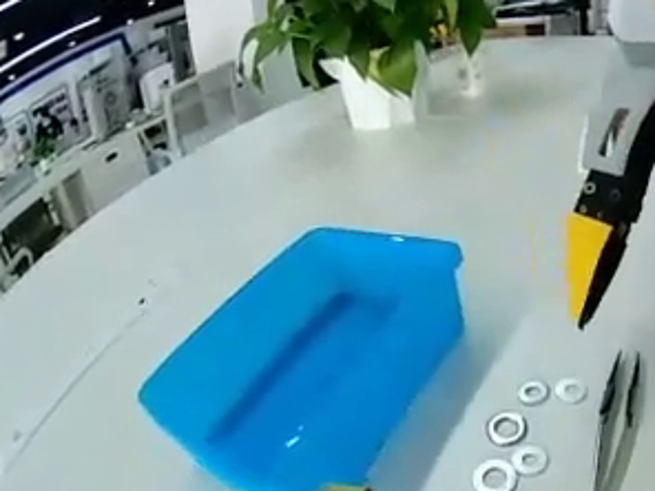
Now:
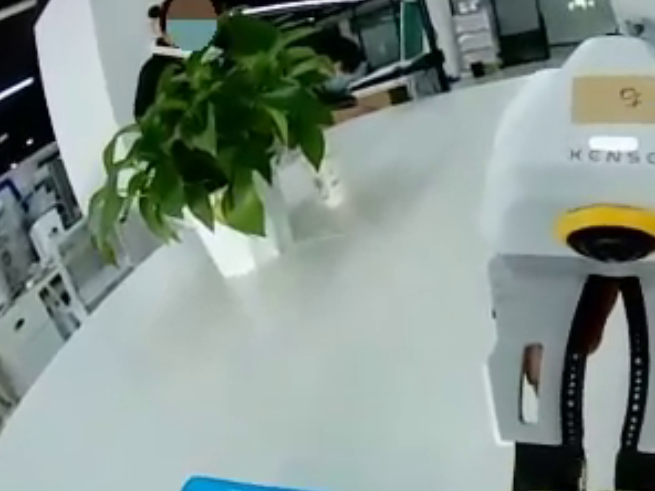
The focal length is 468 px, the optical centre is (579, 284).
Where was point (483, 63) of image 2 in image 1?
hidden
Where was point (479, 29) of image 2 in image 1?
out of view
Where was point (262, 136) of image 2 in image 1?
[428, 15]
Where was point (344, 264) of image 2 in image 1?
[476, 138]
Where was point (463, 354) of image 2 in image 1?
hidden
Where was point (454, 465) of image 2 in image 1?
[553, 281]
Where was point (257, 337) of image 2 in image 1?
[384, 174]
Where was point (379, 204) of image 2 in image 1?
[515, 104]
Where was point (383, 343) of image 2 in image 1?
[507, 194]
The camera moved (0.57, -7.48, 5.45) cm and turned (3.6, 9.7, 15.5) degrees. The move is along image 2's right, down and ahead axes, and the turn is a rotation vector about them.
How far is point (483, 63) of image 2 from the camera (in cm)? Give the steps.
In image 1: hidden, so can't triangulate
Depth ~ 536.4 cm
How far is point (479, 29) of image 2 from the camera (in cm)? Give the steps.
In image 1: out of view, so can't triangulate
Depth ~ 512.9 cm
